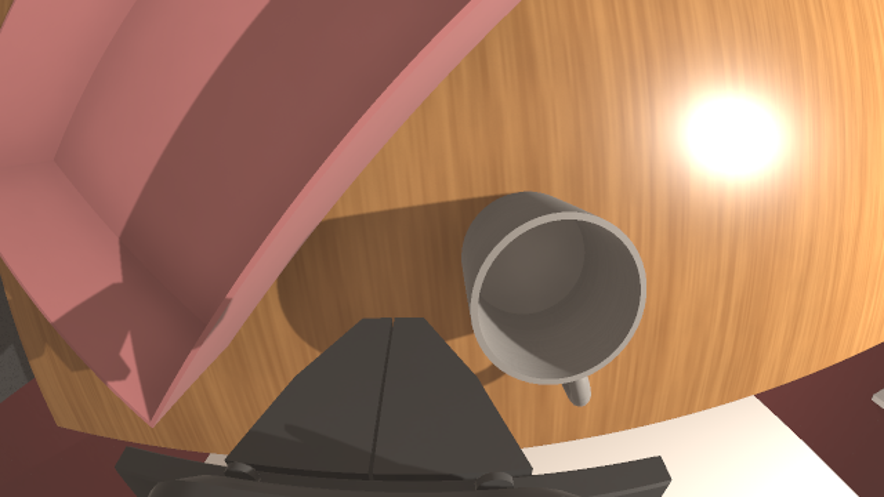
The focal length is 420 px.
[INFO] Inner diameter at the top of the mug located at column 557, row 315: 6.8 centimeters
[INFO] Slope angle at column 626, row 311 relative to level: 90°
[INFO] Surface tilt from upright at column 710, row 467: 0°
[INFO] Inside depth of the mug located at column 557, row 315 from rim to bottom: 7.0 centimeters
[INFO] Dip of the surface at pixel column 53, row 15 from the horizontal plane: 90°
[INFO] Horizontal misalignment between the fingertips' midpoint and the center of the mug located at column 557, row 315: 6.2 centimeters
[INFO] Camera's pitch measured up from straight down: 14°
